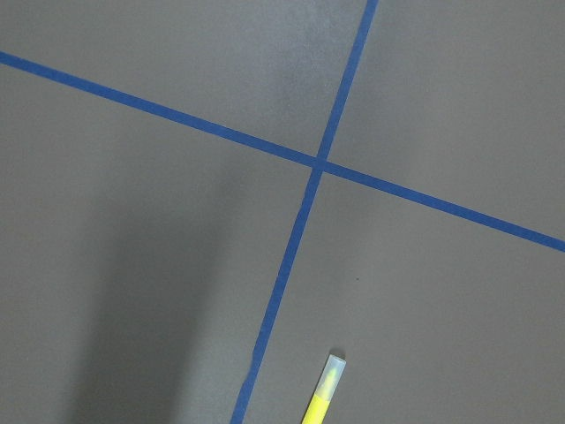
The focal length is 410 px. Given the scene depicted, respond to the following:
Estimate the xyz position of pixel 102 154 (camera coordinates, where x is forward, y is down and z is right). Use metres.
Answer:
(0.362, -0.050, -0.160)

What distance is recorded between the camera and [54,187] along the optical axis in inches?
14.00

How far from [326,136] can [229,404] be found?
0.255 m

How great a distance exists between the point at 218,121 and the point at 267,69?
0.224 feet

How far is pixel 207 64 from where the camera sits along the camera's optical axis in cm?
37.7

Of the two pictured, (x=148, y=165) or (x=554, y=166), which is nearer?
(x=148, y=165)

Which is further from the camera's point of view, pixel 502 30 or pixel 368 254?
pixel 502 30

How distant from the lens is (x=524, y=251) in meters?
0.391

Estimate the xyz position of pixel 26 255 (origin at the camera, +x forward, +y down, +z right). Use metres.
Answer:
(0.349, 0.039, -0.220)

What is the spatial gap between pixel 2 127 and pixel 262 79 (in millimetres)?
234

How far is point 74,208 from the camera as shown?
0.356 m

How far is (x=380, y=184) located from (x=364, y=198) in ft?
0.067

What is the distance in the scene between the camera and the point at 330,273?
1.220 ft

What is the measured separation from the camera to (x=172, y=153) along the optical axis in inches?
14.46

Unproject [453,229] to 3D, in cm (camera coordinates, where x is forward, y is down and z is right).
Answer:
(38.6, 1.8, 16.2)

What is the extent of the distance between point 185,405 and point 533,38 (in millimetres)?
484

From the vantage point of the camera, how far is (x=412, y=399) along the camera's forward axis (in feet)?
1.211

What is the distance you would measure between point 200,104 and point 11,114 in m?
0.165

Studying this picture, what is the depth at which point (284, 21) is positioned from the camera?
0.387 meters

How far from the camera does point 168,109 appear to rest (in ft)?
1.215
